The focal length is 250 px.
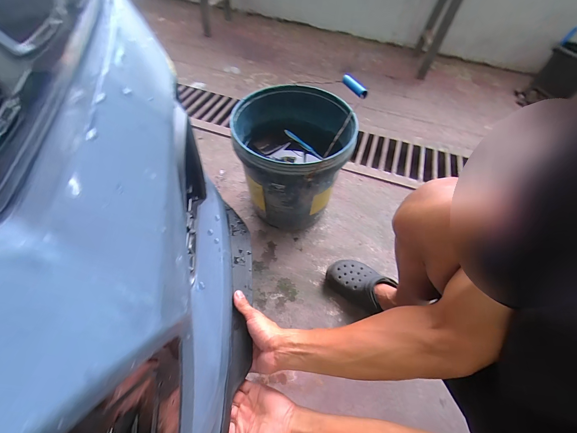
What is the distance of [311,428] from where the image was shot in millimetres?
358

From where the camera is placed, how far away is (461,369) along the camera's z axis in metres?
0.29

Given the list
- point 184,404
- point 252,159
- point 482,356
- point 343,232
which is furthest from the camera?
point 343,232

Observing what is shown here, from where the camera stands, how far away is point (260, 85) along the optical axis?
1373mm

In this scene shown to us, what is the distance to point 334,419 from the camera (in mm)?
355

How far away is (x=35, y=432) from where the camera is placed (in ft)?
0.27

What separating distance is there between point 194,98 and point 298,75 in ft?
1.92

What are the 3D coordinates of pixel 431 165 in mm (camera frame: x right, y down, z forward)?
(603, -216, 1071)

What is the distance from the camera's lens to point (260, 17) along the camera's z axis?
6.716ft

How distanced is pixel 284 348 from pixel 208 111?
1314mm

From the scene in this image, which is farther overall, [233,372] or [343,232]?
[343,232]

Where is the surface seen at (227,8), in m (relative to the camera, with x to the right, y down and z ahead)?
(-0.489, -1.652, 2.015)

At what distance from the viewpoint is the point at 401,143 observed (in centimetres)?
111.6

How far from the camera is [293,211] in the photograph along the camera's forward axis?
709 millimetres

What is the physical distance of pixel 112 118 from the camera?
201mm

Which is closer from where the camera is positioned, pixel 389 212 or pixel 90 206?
pixel 90 206

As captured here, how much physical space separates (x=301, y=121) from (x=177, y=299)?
2.220ft

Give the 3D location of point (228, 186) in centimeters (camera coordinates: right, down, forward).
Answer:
(-21.6, -10.7, 91.6)

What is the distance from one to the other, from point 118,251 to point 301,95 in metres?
0.70

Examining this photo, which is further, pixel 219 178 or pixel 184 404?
pixel 219 178

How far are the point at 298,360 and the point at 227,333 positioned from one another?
5.27 inches

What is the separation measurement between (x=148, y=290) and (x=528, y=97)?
213.8cm

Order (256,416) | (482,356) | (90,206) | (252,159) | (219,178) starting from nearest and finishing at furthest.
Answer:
(90,206) → (482,356) → (256,416) → (252,159) → (219,178)
